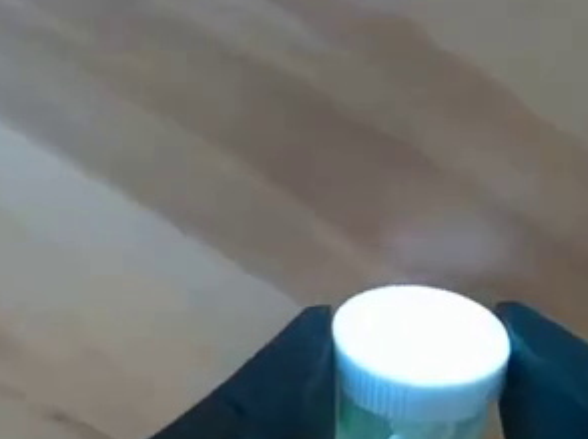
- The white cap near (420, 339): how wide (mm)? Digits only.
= 24
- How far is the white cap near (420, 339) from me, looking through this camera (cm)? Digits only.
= 9.3
